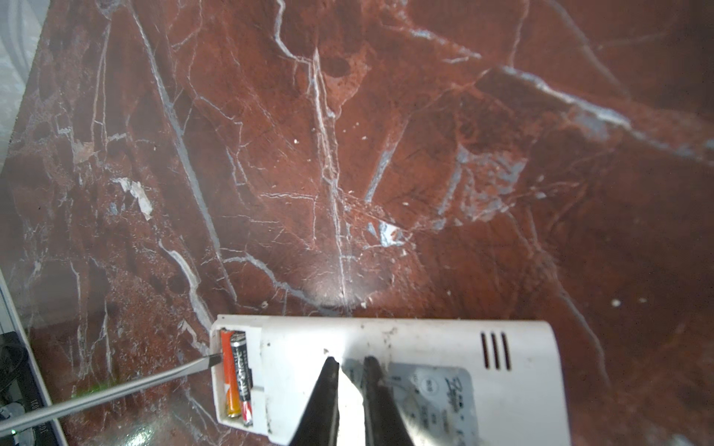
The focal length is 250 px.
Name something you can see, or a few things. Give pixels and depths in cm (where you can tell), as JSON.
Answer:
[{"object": "white remote control", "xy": [405, 348], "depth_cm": 9.2}, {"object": "orange-handled screwdriver", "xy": [115, 389]}]

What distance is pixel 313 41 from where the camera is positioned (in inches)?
4.92

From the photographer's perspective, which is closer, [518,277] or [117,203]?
[518,277]

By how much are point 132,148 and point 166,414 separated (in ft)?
0.592

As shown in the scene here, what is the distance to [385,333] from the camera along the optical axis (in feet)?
0.316

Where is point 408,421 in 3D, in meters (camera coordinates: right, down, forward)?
(0.022, 0.067, 0.091)

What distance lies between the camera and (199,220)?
159 mm

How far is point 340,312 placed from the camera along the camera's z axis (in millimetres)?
121

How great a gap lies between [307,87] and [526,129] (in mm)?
98

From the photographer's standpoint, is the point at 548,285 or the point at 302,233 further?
the point at 302,233

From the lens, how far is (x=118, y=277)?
7.74 inches

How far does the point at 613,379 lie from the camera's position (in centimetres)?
8.2

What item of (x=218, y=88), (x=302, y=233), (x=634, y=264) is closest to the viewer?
(x=634, y=264)

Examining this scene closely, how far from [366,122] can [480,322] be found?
0.089 m

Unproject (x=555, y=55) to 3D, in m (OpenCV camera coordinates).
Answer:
(0.072, -0.055, 0.087)

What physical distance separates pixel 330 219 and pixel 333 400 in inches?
2.79

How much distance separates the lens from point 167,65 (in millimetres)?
169

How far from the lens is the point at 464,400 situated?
3.30 inches
